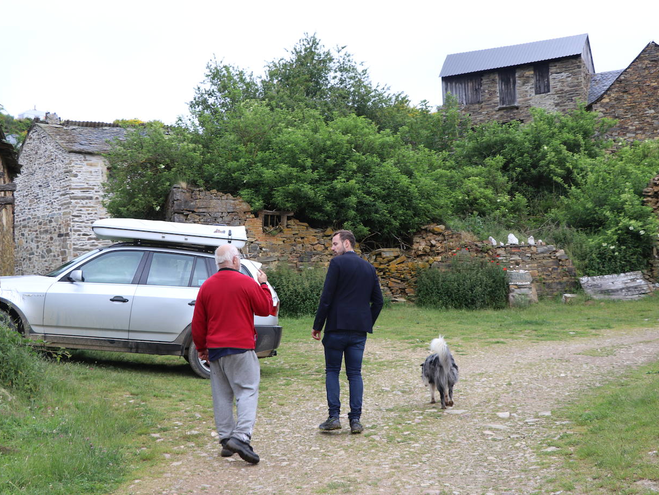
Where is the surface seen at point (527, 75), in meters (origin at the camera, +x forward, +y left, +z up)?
(30.79, -9.59, 8.32)

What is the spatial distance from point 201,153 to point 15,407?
42.9 feet

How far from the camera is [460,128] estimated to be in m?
28.6

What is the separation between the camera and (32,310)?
810 centimetres

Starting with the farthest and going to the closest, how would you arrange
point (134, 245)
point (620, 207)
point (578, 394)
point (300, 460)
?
point (620, 207)
point (134, 245)
point (578, 394)
point (300, 460)

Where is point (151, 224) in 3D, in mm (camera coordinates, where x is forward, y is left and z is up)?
(8432, 2378, 307)

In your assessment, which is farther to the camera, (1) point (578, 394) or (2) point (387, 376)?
(2) point (387, 376)

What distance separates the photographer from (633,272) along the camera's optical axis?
1728 cm

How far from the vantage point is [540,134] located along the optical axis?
23599 mm

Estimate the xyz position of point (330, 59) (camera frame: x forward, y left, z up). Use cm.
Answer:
(2775, -2, 826)

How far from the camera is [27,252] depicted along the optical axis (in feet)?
88.0

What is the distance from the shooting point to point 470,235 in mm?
18130

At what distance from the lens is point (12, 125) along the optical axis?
152 ft

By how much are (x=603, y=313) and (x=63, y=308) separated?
482 inches

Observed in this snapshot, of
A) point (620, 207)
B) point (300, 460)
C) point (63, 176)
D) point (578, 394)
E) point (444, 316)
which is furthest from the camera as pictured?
point (63, 176)

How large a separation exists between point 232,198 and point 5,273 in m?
8.74

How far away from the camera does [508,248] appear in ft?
57.6

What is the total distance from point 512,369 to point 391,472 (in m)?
4.65

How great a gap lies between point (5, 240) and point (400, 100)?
17403mm

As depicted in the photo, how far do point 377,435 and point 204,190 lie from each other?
1205cm

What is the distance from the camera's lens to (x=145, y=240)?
8742 mm

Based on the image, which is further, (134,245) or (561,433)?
(134,245)

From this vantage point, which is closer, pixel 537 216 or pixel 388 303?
pixel 388 303
